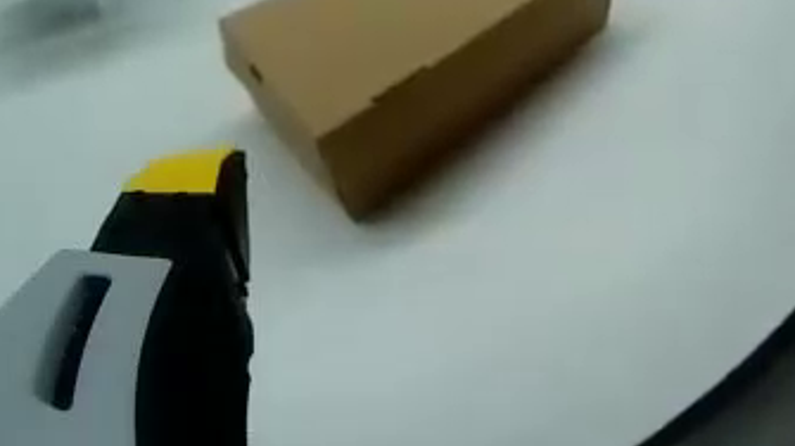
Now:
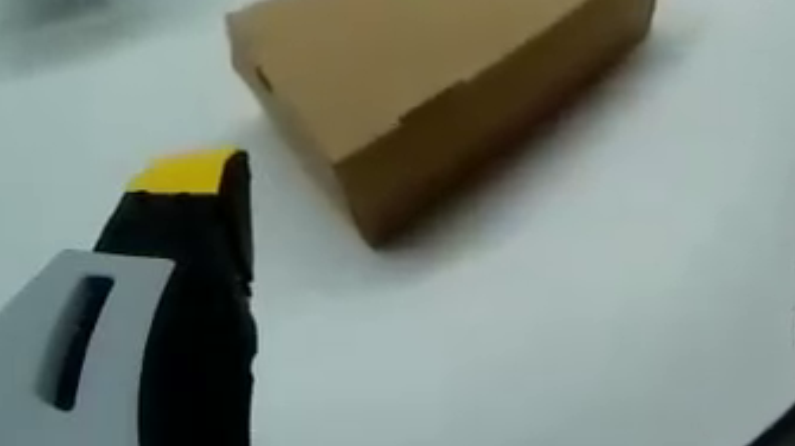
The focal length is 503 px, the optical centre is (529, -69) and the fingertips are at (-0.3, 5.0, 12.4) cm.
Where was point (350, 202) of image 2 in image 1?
[334, 181]
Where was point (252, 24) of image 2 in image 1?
[243, 26]
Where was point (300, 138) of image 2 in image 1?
[290, 128]
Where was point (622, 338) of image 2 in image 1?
[589, 299]
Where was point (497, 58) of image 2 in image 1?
[456, 47]
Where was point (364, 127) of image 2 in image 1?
[342, 107]
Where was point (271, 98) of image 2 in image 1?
[261, 89]
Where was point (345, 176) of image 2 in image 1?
[328, 156]
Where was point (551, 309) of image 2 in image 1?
[520, 273]
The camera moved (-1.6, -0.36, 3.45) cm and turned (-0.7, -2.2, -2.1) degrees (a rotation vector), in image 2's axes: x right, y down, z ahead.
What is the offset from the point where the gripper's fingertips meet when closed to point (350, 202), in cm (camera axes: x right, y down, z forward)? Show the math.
In image 1: (334, 181)
Lens distortion: too large to triangulate
Depth ≈ 21.3 cm
Right of the camera ≈ -8.9 cm
Down from the camera ≈ 13.5 cm
Offset = (right, down, depth) − fingertips = (-8.9, 13.5, 21.3) − (-0.3, 5.0, 12.4) = (-8.6, 8.5, 8.9) cm
Between the fingers? no
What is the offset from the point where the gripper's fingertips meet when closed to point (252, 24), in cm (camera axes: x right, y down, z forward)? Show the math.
In image 1: (243, 26)
Lens distortion: significant, but it mostly cancels in the depth
Corrected for the turn = (243, 26) rotated by (0.7, 2.2, 2.1) degrees = (266, 8)
Disparity in y = 8 − 24 = -16 px
Pixels from centre = 8 − (-69) = 77 px
Depth = (focal length × move down − pixels from centre × move ahead) / disparity = (503 × (-0.36) − 77 × 3.45) / (-16) = (-181.08 − 265.65) / (-16) = -446.73 / (-16) = 27.9 cm
Right of the camera ≈ -17.4 cm
Down from the camera ≈ 5.9 cm
Offset = (right, down, depth) − fingertips = (-17.4, 5.9, 27.9) − (-0.3, 5.0, 12.4) = (-17.1, 0.9, 15.5) cm
Between the fingers? no
